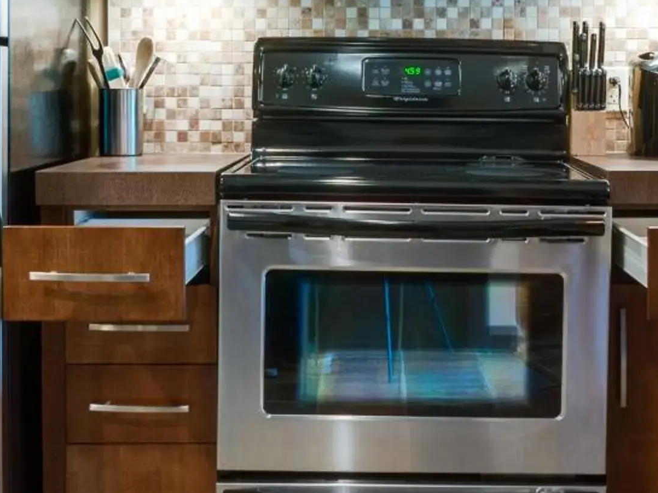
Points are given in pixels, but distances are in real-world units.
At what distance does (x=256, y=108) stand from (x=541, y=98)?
23.4 inches

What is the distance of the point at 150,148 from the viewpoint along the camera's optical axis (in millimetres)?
2863

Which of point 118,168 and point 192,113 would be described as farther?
point 192,113

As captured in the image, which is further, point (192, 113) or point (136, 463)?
point (192, 113)

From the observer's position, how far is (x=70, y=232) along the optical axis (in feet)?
6.63

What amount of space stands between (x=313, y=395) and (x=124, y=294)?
1.35ft

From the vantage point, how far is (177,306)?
1.99 m

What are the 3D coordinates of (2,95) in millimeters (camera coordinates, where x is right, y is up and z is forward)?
(-560, 266, 2174)

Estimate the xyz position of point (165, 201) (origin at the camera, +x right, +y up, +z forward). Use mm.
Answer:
(-291, 84, 2246)

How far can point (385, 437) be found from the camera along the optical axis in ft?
7.19

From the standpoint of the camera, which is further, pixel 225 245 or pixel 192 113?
pixel 192 113

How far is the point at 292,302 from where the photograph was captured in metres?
2.19

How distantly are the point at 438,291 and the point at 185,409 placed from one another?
0.52 m

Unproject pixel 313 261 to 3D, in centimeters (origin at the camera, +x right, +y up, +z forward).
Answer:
(-2, -3, 215)

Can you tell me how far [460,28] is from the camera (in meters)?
2.77

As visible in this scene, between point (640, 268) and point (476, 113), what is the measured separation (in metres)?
0.68

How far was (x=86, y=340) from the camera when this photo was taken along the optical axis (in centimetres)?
231

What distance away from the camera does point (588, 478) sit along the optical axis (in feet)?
7.12

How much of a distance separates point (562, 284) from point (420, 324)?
0.26 m

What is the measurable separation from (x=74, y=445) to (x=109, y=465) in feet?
0.24

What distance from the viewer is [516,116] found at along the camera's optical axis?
2480mm
